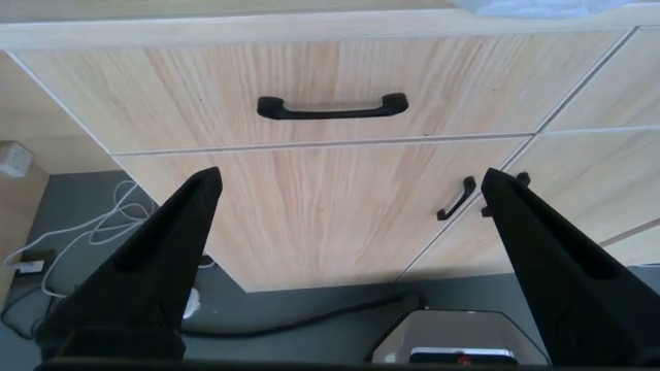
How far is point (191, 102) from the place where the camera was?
0.860 feet

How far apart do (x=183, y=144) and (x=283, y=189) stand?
127mm

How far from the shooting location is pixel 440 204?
48.6cm

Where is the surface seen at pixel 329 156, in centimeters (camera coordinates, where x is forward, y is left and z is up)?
(34.8, 0.1, 3.4)

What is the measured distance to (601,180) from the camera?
45.8 cm

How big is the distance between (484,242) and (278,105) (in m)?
0.563

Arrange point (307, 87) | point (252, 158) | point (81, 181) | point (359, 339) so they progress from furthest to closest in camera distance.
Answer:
point (81, 181) → point (359, 339) → point (252, 158) → point (307, 87)

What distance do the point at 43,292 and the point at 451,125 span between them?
109.9 centimetres

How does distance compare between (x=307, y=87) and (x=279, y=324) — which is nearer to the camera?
(x=307, y=87)

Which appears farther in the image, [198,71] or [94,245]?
[94,245]

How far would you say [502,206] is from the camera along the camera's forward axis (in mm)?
117

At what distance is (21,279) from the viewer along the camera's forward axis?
35.86 inches

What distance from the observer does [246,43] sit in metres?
0.220

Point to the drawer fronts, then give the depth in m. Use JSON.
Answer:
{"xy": [330, 206], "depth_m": 0.458}

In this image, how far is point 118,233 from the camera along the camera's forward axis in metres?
0.974

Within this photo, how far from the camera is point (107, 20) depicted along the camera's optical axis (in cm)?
19.7

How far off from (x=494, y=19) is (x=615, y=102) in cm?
17.7

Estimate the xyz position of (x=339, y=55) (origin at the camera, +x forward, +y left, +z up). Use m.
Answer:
(0.235, -0.006, 0.092)
